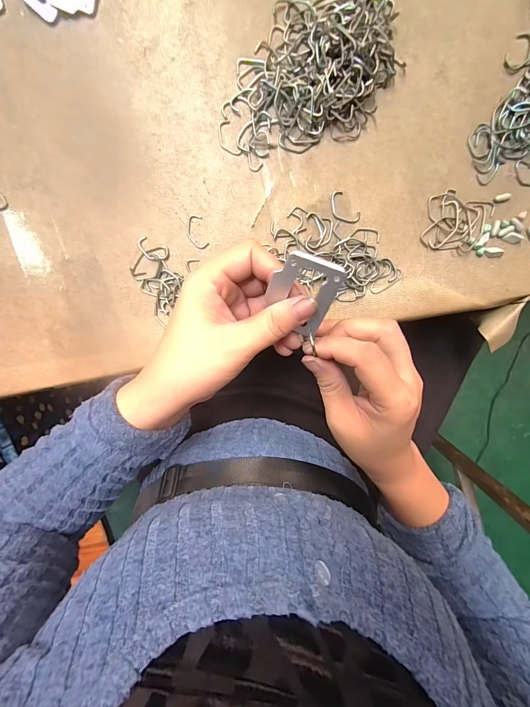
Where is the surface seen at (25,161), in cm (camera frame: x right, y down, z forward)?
(-22.3, -17.9, 30.1)

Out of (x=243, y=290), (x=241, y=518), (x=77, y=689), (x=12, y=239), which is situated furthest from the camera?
(x=12, y=239)

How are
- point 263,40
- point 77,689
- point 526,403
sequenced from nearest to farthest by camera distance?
point 77,689 → point 263,40 → point 526,403

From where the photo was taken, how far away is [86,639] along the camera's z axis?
139 millimetres

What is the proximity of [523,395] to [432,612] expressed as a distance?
126.5 centimetres

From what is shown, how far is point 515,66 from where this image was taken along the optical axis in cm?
27.7

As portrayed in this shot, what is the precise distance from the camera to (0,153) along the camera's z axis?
30.0 centimetres

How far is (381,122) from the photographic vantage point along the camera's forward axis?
0.945 ft

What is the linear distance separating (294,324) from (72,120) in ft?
0.961

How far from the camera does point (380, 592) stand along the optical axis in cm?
16.6

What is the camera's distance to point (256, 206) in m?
0.302

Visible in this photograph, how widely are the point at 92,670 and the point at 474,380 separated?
50.74 inches

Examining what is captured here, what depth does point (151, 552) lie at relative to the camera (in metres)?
0.168

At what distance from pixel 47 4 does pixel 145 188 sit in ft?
0.534

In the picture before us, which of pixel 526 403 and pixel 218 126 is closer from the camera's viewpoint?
pixel 218 126

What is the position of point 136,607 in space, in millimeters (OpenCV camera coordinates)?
(-58, 115, 146)

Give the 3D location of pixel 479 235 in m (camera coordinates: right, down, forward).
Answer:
(0.199, -0.110, 0.300)

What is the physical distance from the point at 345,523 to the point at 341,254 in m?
0.225

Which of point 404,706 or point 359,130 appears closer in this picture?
point 404,706

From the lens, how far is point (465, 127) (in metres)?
0.286

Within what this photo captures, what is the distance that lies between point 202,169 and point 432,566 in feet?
1.291

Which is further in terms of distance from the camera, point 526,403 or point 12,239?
point 526,403

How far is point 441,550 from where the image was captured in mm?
254
